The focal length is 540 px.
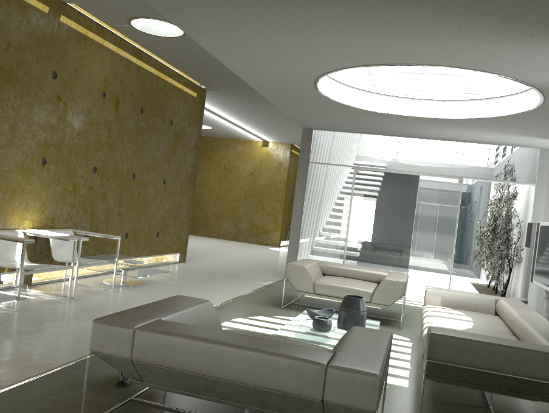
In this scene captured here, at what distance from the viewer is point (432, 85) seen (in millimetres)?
6623

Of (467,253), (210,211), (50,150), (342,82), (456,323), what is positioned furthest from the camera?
(210,211)

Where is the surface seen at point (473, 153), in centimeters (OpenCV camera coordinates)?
(326, -87, 880)

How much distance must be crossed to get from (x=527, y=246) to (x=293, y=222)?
152 inches

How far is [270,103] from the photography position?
1080 cm

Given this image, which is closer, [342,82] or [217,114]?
[342,82]

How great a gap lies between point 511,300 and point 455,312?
31.8 inches

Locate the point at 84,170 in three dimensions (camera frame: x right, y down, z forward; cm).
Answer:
(-245, -47, 698)

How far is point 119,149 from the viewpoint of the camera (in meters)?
7.70

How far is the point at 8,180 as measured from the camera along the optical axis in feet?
18.9

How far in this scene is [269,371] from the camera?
8.24 ft

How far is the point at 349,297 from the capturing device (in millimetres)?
5006

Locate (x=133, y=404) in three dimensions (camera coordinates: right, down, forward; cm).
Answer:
(-83, 116, 318)

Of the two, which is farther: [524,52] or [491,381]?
[524,52]

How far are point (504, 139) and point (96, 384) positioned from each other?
6.99 m

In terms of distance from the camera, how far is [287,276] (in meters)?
6.73

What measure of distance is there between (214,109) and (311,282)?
6.85m

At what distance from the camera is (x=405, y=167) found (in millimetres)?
9080

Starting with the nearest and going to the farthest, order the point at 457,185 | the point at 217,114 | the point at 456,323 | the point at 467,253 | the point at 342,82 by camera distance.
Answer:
the point at 456,323 < the point at 342,82 < the point at 457,185 < the point at 217,114 < the point at 467,253

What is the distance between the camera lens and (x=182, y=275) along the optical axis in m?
8.55

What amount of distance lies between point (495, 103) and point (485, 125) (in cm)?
70

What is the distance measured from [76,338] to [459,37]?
3.83 metres

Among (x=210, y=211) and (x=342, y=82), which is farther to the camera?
(x=210, y=211)
